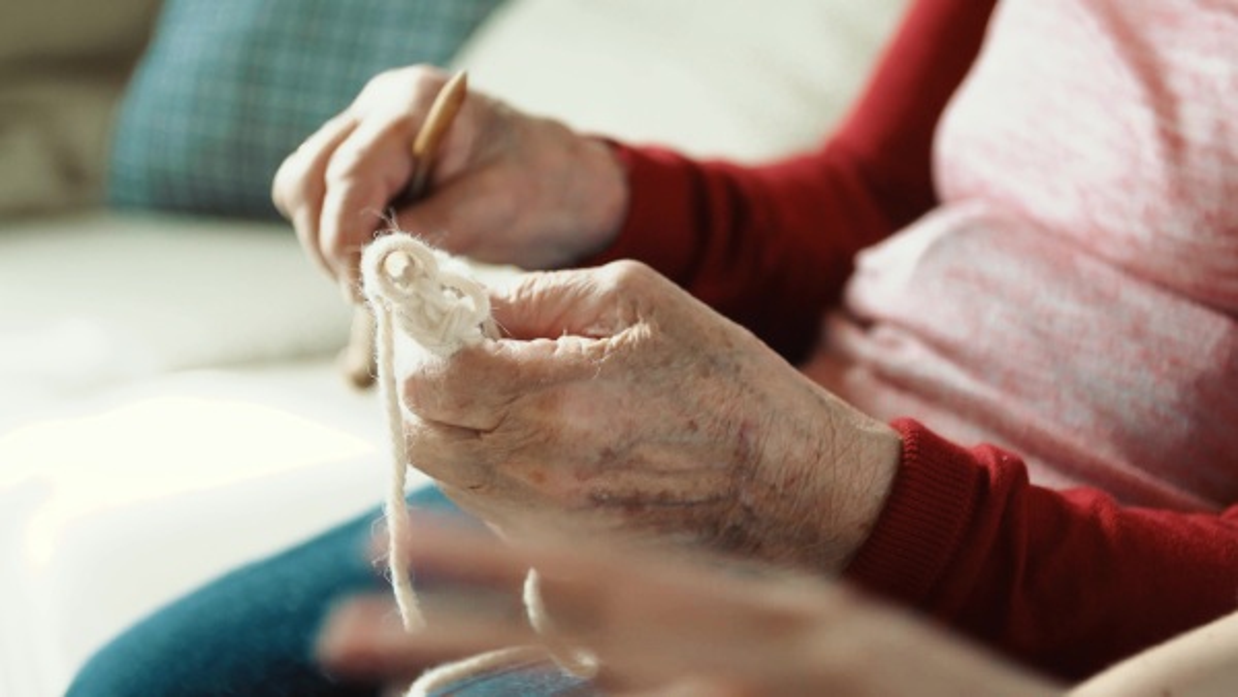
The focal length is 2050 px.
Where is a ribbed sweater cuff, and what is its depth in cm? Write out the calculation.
Pixel: (919, 518)
Edge pixels: (888, 596), (948, 444)
Apparent size = √((948 - 888)² + (596 - 444)²) = 163 px
True size ≈ 4.5 cm
Distance = focal length × true size / apparent size = 2050 × 4.5 / 163 = 56.6 cm
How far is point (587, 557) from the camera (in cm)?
54.6
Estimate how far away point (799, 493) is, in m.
0.550
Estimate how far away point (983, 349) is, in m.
0.695
